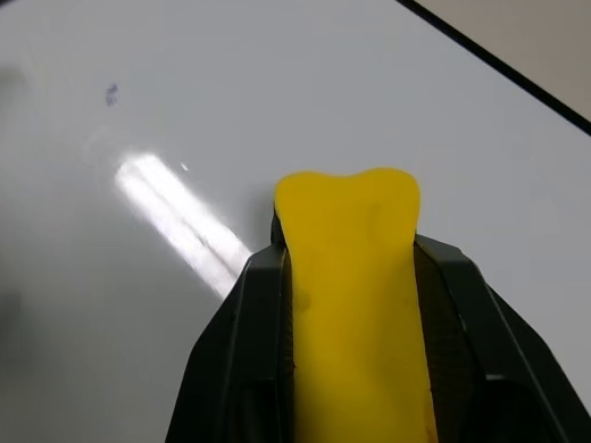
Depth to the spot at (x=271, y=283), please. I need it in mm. Maybe 77mm.
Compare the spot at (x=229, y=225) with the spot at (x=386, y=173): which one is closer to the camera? The spot at (x=386, y=173), by the look of it.
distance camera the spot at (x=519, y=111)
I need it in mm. That's 140mm.
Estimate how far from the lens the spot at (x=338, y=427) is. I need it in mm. Roughly 76mm from the viewpoint.
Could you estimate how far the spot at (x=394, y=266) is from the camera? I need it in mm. It's 92mm away.
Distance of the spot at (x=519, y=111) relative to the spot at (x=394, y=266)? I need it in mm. Approximately 83mm.
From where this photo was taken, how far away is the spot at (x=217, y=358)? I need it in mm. Approximately 66mm.
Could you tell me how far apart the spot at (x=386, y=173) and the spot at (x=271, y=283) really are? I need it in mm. Roughly 42mm in a straight line.
